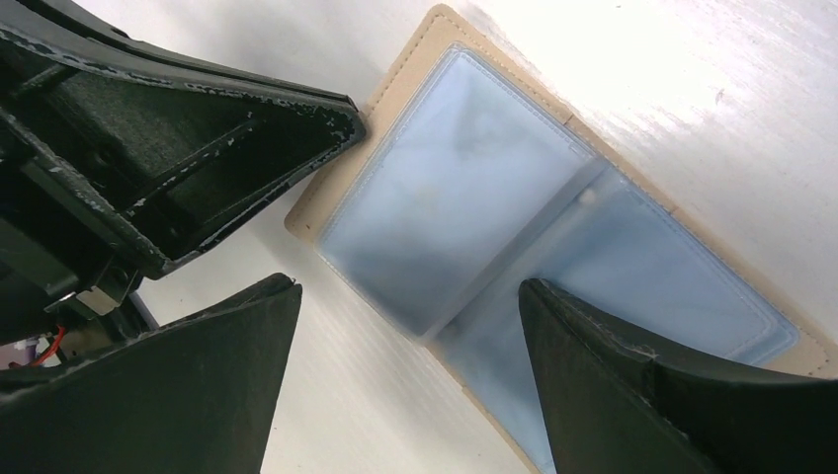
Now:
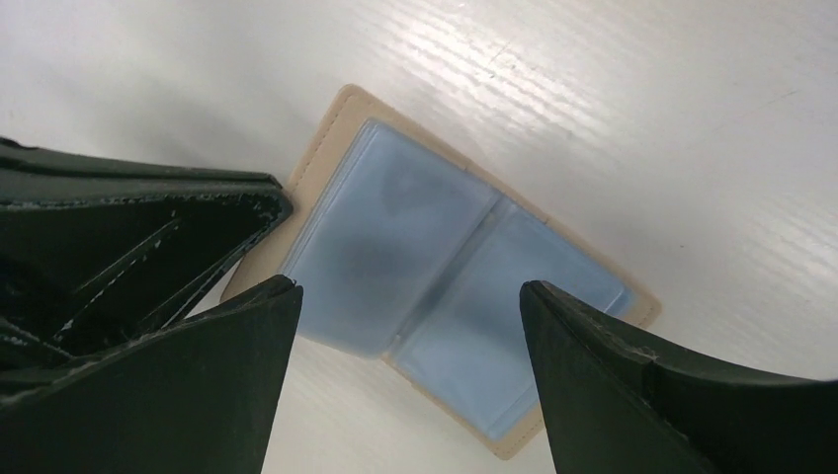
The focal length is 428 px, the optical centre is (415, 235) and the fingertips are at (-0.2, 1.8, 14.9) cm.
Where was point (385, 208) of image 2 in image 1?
[456, 151]
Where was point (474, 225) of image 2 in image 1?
[564, 198]
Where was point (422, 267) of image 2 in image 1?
[486, 235]
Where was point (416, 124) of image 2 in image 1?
[512, 63]
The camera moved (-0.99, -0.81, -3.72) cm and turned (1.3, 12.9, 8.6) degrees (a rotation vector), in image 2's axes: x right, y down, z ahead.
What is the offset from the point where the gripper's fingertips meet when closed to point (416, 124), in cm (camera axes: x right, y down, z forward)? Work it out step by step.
Match in image 1: (512, 63)
Lens distortion: small
Without the rotation = (512, 63) rotated by (-1.3, -12.9, -8.6) degrees = (389, 72)
Disparity in y = 72 - 124 = -52 px
Pixels from centre = 72 - 235 = -163 px
Depth = (focal length * move down - pixels from centre * move ahead) / disparity = (428 * (-0.81) - (-163) * (-3.72)) / (-52) = (-346.68 - 606.36) / (-52) = -953.04 / (-52) = 18.3 cm
Right of the camera = (x - centre x) * depth / focal length = (416 - 415) * 18.3 / 428 = 0.0 cm
Down from the camera = (y - centre y) * depth / focal length = (124 - 235) * 18.3 / 428 = -4.7 cm
Offset = (right, down, depth) - fingertips = (0.0, -4.7, 18.3) - (-0.2, 1.8, 14.9) = (0.2, -6.5, 3.4) cm
If I closed now, would that point be between the fingertips? no
